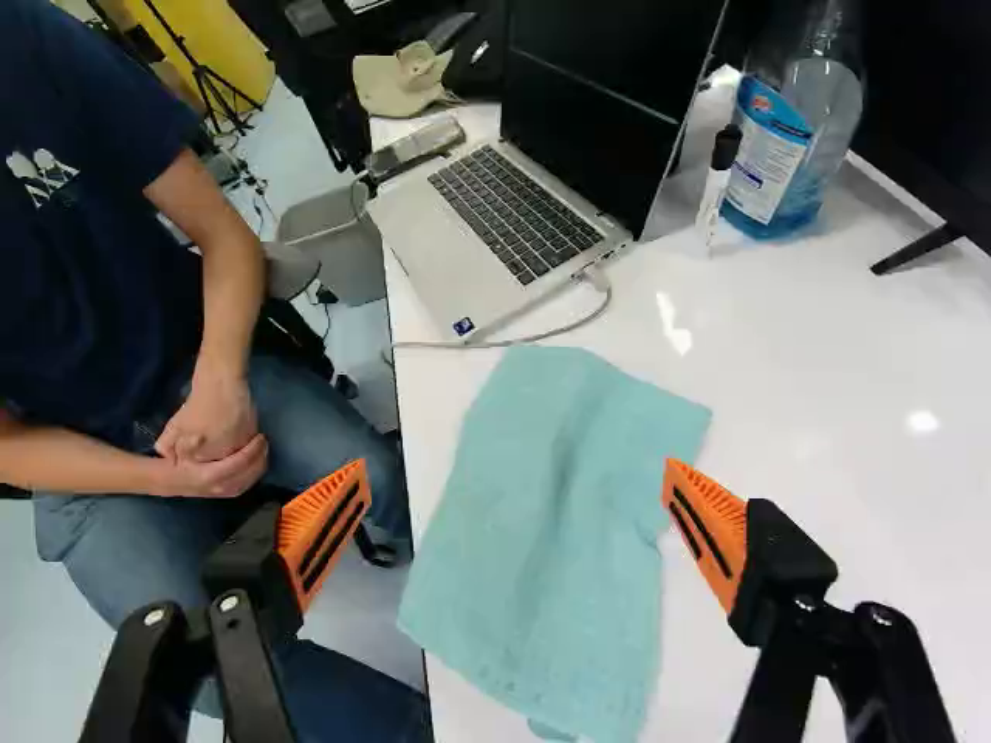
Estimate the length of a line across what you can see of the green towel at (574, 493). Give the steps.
Actual size ~ 24.3 cm
Edge pixels: (507, 705), (615, 369)
Size in pixels = sqrt((615 - 507)**2 + (705 - 369)**2) = 353 px
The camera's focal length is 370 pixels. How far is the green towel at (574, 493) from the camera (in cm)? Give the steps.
Depth = focal length * actual size / size in pixels = 370 * 24.3 / 353 = 25.5 cm
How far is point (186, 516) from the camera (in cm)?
57.3
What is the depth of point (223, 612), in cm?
10.0
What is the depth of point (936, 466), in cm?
23.8
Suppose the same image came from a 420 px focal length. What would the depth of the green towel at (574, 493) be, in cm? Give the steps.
Depth = focal length * actual size / size in pixels = 420 * 24.3 / 353 = 28.9 cm
